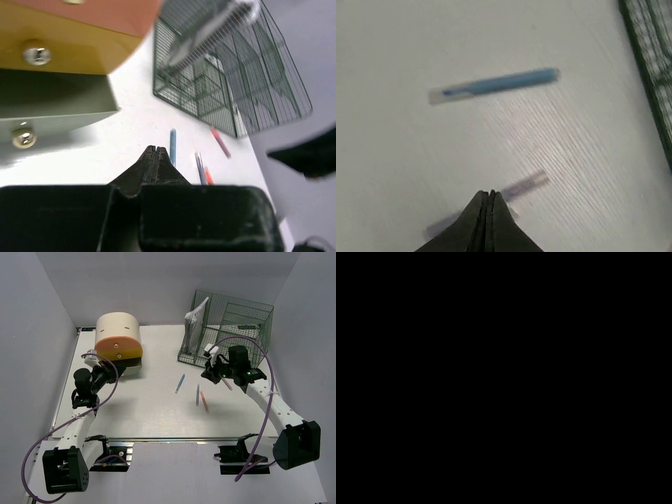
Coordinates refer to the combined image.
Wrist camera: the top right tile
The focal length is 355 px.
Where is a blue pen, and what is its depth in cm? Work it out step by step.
Position in the image: (495, 85)
Edge pixels: (429, 97), (559, 73)
Apparent size = √((559 - 429)² + (97 - 73)²) = 132 px
Actual size ≈ 12.1 cm
Distance from the camera = focal length × actual size / apparent size = 355 × 12.1 / 132 = 32.5 cm
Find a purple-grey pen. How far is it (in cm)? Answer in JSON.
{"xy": [527, 183], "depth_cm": 31.3}
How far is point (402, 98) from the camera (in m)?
0.325
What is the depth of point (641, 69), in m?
0.324
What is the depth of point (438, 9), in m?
0.333
